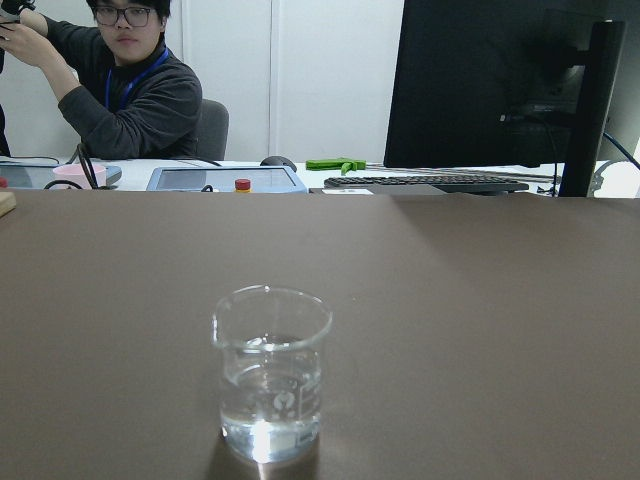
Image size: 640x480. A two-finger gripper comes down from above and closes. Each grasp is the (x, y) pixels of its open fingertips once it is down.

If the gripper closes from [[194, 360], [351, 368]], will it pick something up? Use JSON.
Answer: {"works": true}

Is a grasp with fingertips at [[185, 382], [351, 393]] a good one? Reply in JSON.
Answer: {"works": true}

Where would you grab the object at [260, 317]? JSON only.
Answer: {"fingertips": [[187, 371], [352, 369]]}

